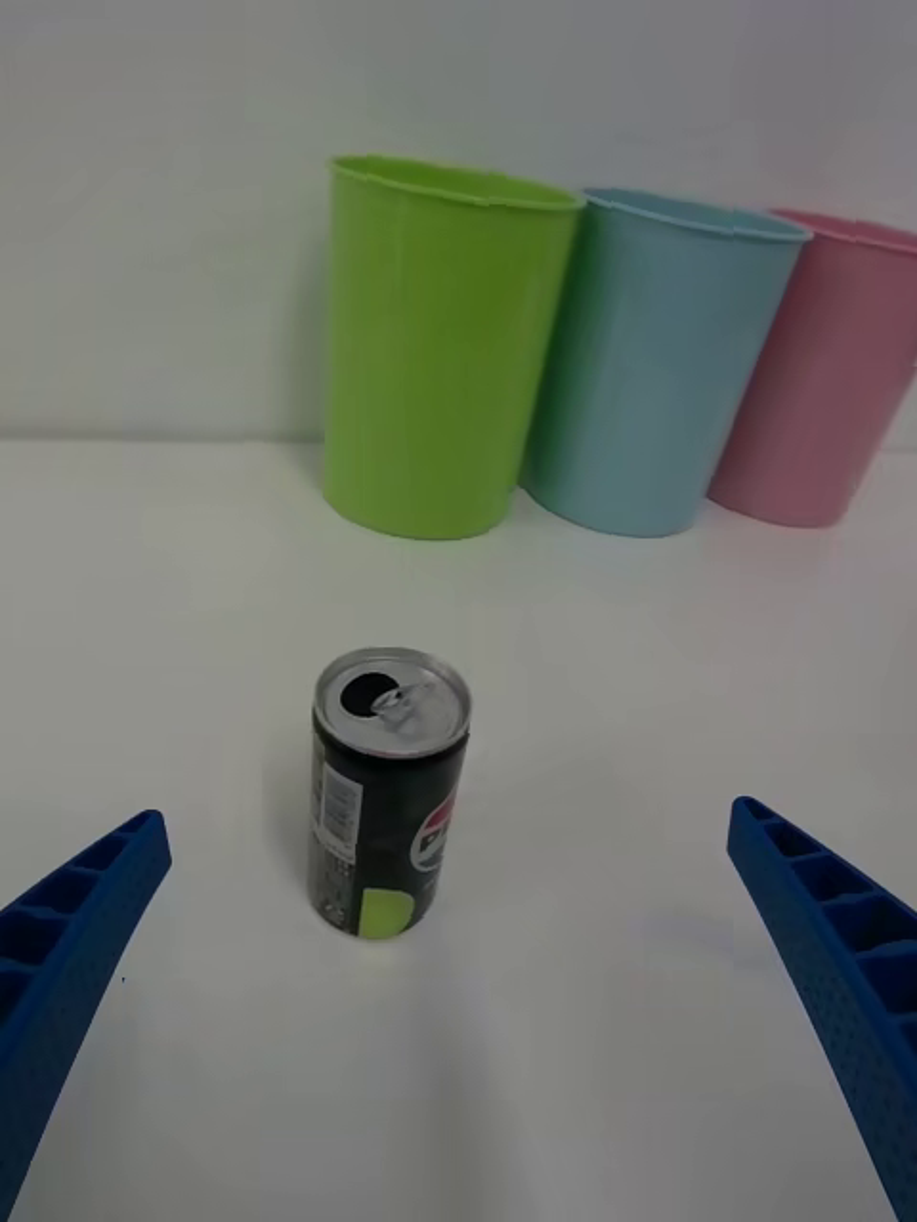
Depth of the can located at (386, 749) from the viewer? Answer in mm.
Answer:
233
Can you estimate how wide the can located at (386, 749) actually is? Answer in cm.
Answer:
4.8
